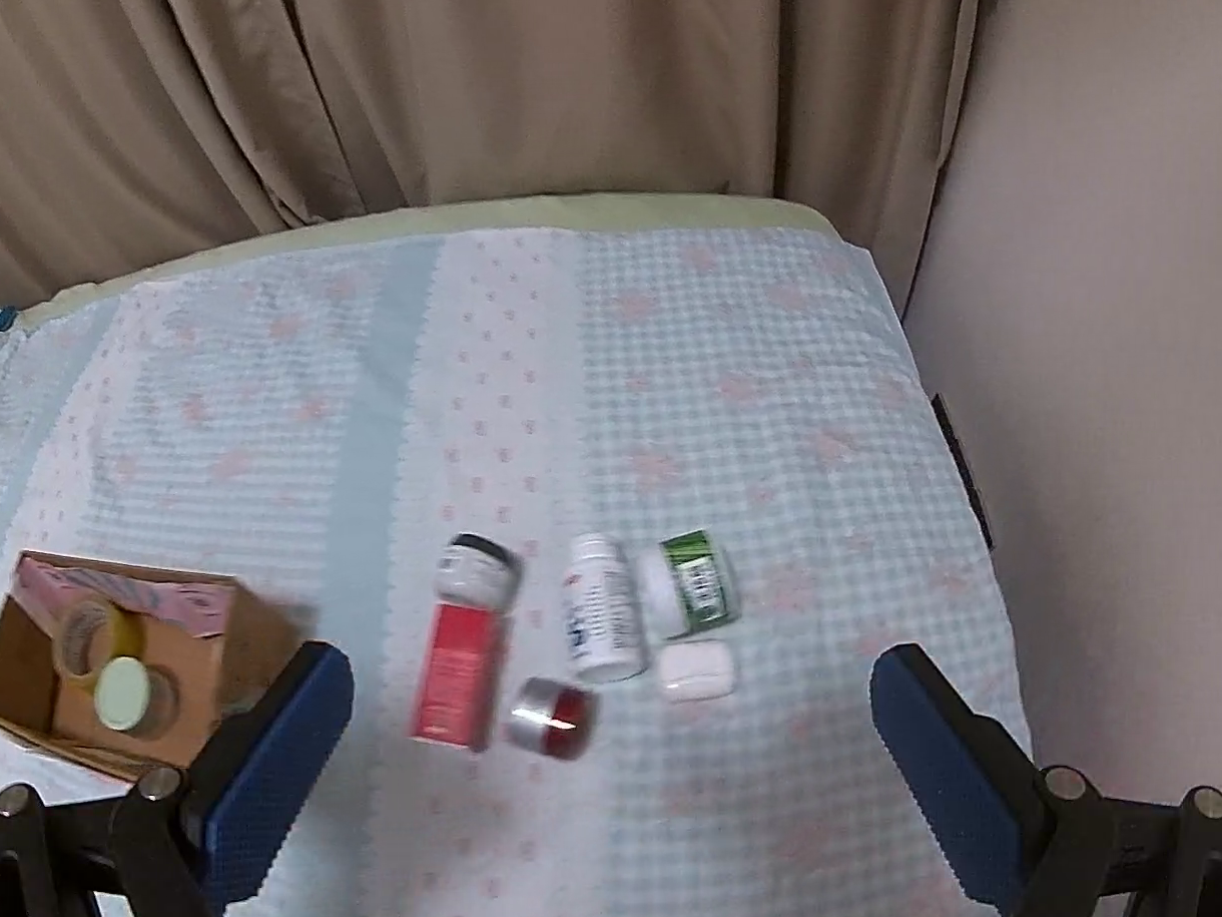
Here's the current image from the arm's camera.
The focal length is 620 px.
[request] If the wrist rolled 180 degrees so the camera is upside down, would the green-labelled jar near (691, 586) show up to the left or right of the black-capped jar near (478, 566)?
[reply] left
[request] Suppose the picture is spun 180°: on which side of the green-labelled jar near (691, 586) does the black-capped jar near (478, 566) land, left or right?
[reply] right
